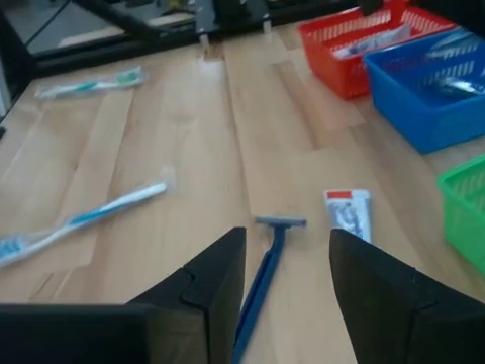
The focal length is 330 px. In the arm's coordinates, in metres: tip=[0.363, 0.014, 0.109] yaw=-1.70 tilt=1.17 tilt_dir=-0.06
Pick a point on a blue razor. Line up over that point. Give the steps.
Blue razor: at (265, 265)
Spot straight below the gripper: (314, 363)
Error right in the picture ≈ -0.029 m
Error up in the picture ≈ 0.066 m
Picture right, in the arm's axes = (cos(yaw), sin(yaw)) = (cos(-1.70), sin(-1.70)) = (-0.129, -0.992)
Picture up, in the arm's axes = (-sin(yaw), cos(yaw)) = (0.992, -0.129)
Move = error right · picture right + error up · picture up = -0.029 · (-0.129, -0.992) + 0.066 · (0.992, -0.129) = (0.069, 0.020) m
Goal = tip + move = (0.363, 0.014) + (0.069, 0.020) = (0.432, 0.034) m
Distance to move = √(0.069² + 0.020²) = 0.072 m
Lined up before the move (within 0.02 m)? 0.072 ≥ 0.02, so no
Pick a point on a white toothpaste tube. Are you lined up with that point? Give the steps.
White toothpaste tube: at (349, 213)
Spot straight below the gripper: (314, 363)
Error right in the picture ≈ 0.037 m
Error up in the picture ≈ 0.100 m
Picture right, in the arm's axes = (cos(yaw), sin(yaw)) = (cos(-1.70), sin(-1.70)) = (-0.129, -0.992)
Picture up, in the arm's axes = (-sin(yaw), cos(yaw)) = (0.992, -0.129)
Move = error right · picture right + error up · picture up = 0.037 · (-0.129, -0.992) + 0.100 · (0.992, -0.129) = (0.094, -0.050) m
Goal = tip + move = (0.363, 0.014) + (0.094, -0.050) = (0.457, -0.036) m
Distance to move = √(0.094² + (-0.050)²) = 0.106 m
Lined up (within 0.02 m)? 0.106 ≥ 0.02, so no
